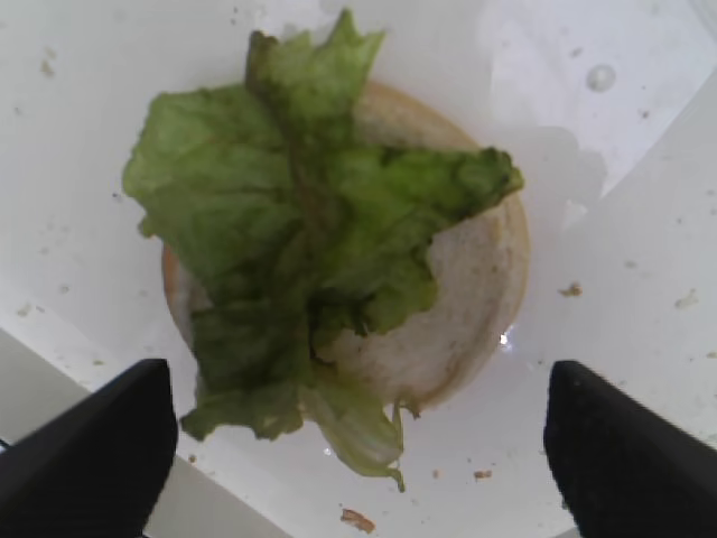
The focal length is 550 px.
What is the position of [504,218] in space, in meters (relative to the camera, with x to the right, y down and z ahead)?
(0.032, -0.008, 0.123)

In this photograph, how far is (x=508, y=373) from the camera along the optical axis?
158mm

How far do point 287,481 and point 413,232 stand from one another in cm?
11.9

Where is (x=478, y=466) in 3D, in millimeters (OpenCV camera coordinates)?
(37, 68, 175)

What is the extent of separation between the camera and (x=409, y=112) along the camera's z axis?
0.382 ft

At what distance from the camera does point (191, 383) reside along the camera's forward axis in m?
0.17

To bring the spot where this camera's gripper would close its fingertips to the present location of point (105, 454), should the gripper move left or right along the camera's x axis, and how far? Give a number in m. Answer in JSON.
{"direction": "left", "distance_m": 0.042}

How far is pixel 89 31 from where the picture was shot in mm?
128

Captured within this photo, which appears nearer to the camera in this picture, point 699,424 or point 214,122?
point 214,122

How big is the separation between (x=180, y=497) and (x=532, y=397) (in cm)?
11.8

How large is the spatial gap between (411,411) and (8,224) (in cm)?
12.3

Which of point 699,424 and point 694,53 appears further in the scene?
point 699,424

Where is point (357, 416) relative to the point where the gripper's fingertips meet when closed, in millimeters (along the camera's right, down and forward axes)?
(-1, 7, 13)

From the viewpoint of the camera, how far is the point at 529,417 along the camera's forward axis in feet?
0.54

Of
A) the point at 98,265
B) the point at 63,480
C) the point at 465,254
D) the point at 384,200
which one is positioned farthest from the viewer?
the point at 98,265

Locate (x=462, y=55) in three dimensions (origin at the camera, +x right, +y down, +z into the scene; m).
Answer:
(0.022, -0.044, 0.122)

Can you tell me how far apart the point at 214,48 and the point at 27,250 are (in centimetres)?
8.2

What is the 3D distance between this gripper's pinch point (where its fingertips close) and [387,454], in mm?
27

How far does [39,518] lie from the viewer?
0.239ft

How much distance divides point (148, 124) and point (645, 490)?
0.374ft

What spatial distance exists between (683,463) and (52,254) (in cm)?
15.7

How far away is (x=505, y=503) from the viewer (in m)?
0.18

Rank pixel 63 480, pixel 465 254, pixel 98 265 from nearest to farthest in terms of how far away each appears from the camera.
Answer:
pixel 63 480, pixel 465 254, pixel 98 265

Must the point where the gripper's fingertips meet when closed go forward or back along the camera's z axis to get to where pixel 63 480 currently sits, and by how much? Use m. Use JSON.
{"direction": "back", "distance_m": 0.040}

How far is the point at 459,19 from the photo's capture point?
119mm

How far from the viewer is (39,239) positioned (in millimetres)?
154

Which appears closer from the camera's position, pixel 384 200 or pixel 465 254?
pixel 384 200
